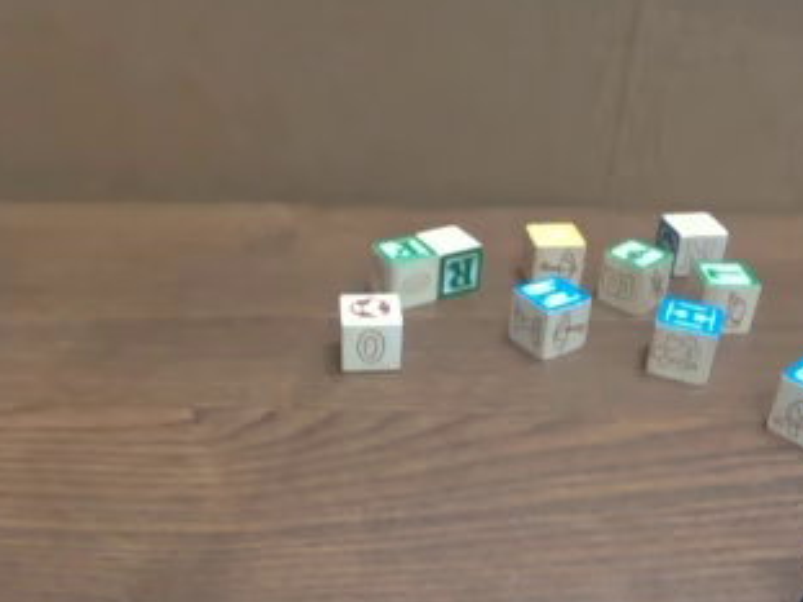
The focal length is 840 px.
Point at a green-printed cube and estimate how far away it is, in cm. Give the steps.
Location: (731, 285)
Opposite edges: (728, 262), (728, 332)
Size in the image = 332 - 262 = 70 px
Physical size: about 3.8 cm
Depth = focal length * physical size / size in the image = 840 * 3.8 / 70 = 45.6 cm
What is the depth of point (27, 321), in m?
0.480
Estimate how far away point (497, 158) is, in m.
0.607
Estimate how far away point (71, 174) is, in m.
0.638
